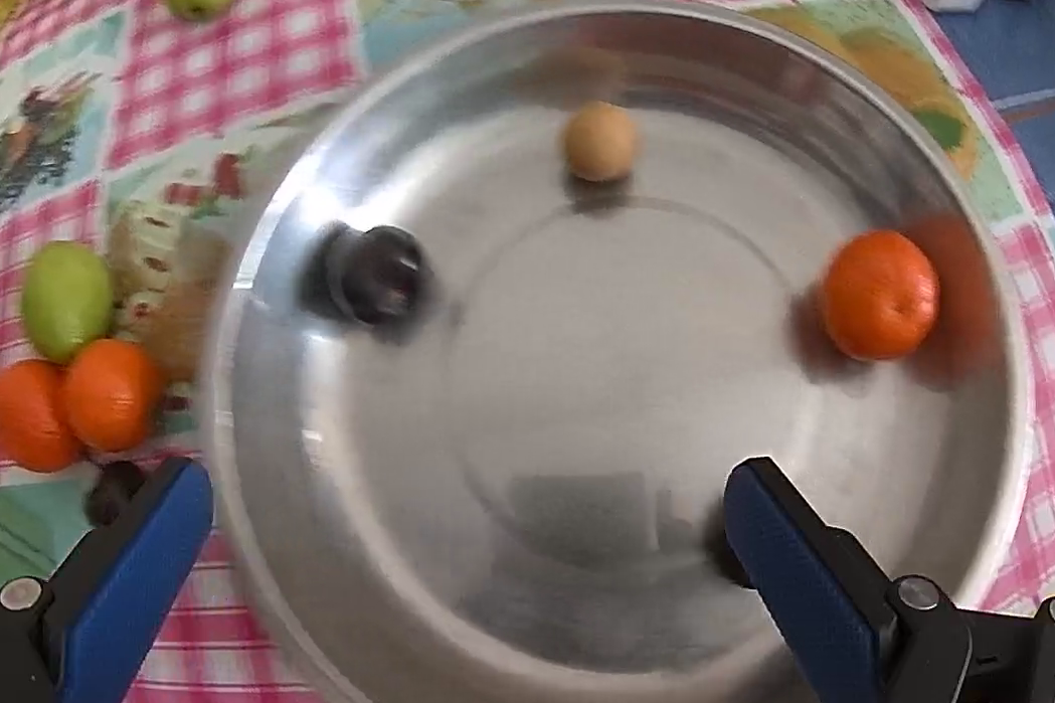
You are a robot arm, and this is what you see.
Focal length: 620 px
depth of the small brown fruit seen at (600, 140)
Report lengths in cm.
17.9 cm.
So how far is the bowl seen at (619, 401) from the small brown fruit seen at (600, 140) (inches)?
3.0 in.
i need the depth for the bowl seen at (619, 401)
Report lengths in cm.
17.0 cm.
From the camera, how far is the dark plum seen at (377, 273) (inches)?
6.8 in.
